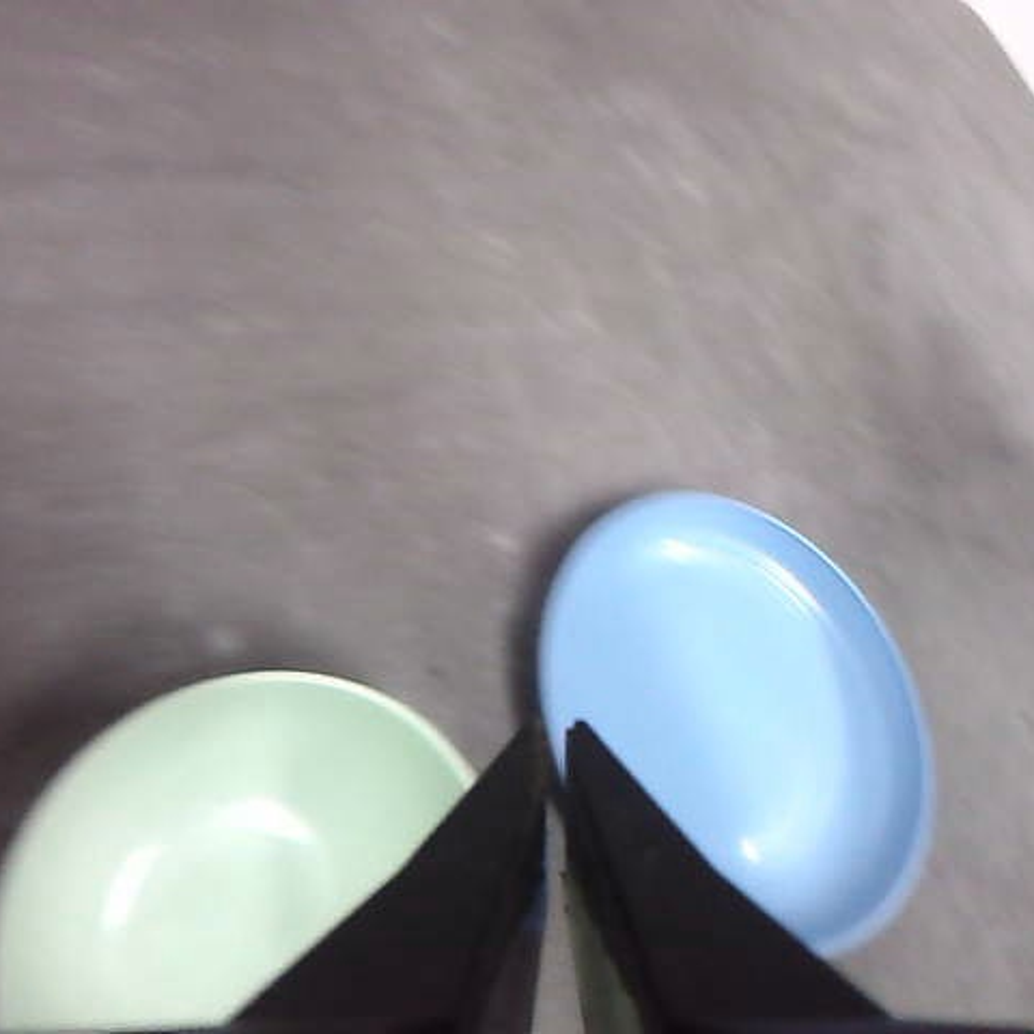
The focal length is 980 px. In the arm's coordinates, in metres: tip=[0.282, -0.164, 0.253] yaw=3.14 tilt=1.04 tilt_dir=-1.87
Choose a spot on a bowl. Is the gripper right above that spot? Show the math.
Bowl: pixel (229, 849)
Where the gripper would land: (221, 1018)
Offset right in the image: about -0.007 m
Offset up in the image: about 0.049 m
Image right, in the arm's axes = (cos(yaw), sin(yaw)) = (cos(3.14), sin(3.14)) = (-1.000, 0.002)
Image up, in the arm's axes = (-sin(yaw), cos(yaw)) = (-0.002, -1.000)
Move = offset right * image right + offset up * image up = -0.007 * (-1.000, 0.002) + 0.049 * (-0.002, -1.000) = (0.007, -0.049) m
Goal = tip + move = (0.282, -0.164) + (0.007, -0.049) = (0.289, -0.213) m
Distance to move = sqrt(0.007^2 + (-0.049)^2) = 0.049 m
Lined up (within 0.02 m)? 0.049 >= 0.02, so no
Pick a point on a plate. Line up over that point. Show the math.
Plate: pixel (737, 714)
Where the gripper would land: (221, 1018)
Offset right in the image: about 0.198 m
Offset up in the image: about 0.130 m
Image right, in the arm's axes = (cos(yaw), sin(yaw)) = (cos(3.14), sin(3.14)) = (-1.000, 0.002)
Image up, in the arm's axes = (-sin(yaw), cos(yaw)) = (-0.002, -1.000)
Move = offset right * image right + offset up * image up = 0.198 * (-1.000, 0.002) + 0.130 * (-0.002, -1.000) = (-0.198, -0.130) m
Goal = tip + move = (0.282, -0.164) + (-0.198, -0.130) = (0.084, -0.294) m
Distance to move = sqrt((-0.198)^2 + (-0.130)^2) = 0.237 m
Lined up before moving (within 0.02 m)? 0.237 >= 0.02, so no
